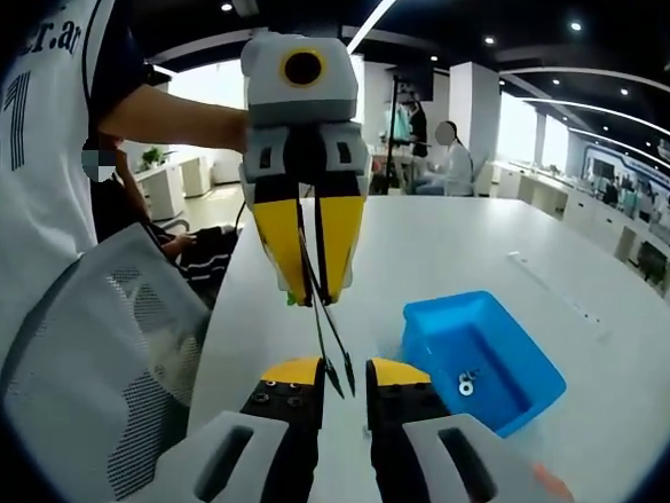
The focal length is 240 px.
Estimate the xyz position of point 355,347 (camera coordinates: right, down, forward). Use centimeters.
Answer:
(2.2, 10.8, 25.6)

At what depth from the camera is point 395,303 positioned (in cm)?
32.5

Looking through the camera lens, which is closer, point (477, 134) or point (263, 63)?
point (263, 63)

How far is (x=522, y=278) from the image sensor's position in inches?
14.14

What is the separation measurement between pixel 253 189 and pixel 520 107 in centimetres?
578.8

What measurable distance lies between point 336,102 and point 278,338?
0.811ft

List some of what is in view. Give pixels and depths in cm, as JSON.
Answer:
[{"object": "container", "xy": [442, 333], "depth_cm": 26.2}]

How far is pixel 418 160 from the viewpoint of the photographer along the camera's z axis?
7.319 ft

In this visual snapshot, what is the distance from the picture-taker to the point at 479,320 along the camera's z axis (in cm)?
25.9

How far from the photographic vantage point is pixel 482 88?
111.01 inches

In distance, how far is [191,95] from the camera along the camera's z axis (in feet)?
10.146

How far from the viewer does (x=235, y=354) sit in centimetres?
24.1

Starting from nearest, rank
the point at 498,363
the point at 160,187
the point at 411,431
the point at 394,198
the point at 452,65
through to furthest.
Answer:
the point at 411,431, the point at 498,363, the point at 394,198, the point at 160,187, the point at 452,65

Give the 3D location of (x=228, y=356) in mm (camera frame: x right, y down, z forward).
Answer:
(-121, 118, 236)

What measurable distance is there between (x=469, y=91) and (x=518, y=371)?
4374 millimetres

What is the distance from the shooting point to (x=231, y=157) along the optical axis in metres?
3.847

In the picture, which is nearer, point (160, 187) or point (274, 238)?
point (274, 238)

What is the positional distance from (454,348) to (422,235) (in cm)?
32.4
